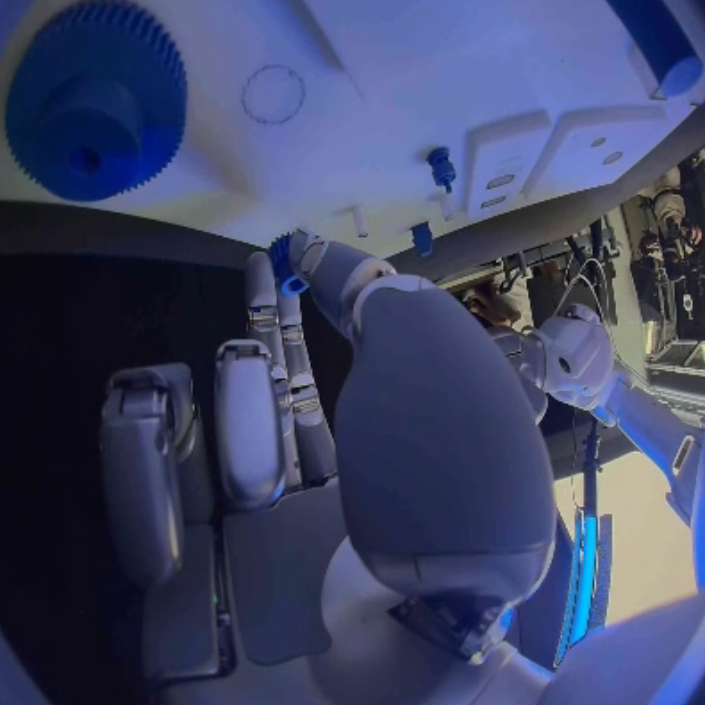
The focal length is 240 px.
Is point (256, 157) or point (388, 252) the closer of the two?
point (256, 157)

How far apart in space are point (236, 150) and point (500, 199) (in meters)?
0.212

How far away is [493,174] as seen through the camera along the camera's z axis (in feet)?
0.447

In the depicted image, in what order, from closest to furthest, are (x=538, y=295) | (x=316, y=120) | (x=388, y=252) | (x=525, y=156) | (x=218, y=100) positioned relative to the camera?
(x=218, y=100), (x=316, y=120), (x=525, y=156), (x=388, y=252), (x=538, y=295)

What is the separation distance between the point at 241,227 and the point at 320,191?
5.5 cm

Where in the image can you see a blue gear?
(95, 100)

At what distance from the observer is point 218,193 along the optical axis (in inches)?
4.06

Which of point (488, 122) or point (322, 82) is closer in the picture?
point (322, 82)

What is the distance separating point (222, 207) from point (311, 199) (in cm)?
5.5

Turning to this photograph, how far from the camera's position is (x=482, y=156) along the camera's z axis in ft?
0.382

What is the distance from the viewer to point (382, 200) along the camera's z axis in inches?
6.48

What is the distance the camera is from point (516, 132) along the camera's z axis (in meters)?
0.097

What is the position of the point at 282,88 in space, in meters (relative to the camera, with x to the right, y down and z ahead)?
(-0.024, -0.076, 0.064)

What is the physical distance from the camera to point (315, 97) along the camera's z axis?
72mm

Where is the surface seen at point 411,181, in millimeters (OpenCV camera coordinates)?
(41, -94, 147)

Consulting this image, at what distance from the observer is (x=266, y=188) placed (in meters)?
0.115

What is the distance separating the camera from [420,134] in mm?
105

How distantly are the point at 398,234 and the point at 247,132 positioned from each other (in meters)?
0.187
